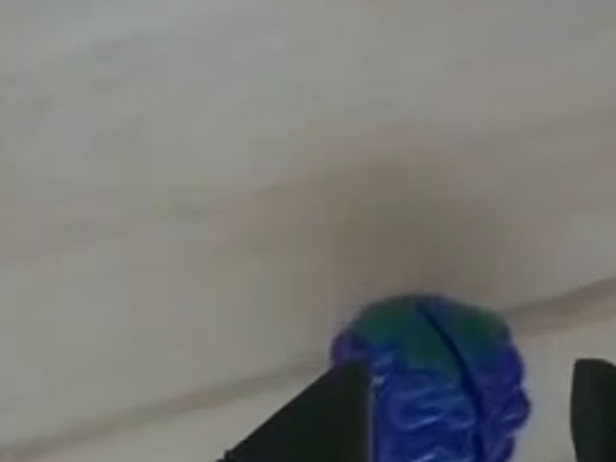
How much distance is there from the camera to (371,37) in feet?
0.664

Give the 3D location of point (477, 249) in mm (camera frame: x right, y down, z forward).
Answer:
(46, 5, 207)

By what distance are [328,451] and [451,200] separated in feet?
0.452

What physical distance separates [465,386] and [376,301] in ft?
0.157

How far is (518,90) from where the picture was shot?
0.661ft

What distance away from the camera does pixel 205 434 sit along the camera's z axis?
0.218 metres

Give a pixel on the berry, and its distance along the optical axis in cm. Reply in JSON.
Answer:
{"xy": [431, 410], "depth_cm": 16.8}

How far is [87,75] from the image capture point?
209 mm

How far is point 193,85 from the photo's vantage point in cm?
20.7

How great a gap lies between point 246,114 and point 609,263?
106 mm

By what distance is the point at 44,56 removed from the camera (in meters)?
0.209

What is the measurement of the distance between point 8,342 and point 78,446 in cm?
3.4

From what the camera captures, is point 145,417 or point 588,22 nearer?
point 588,22

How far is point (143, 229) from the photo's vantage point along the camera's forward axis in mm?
212

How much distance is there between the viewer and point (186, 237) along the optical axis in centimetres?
21.2

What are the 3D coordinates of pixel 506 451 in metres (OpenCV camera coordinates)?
(0.047, 0.052, 0.177)
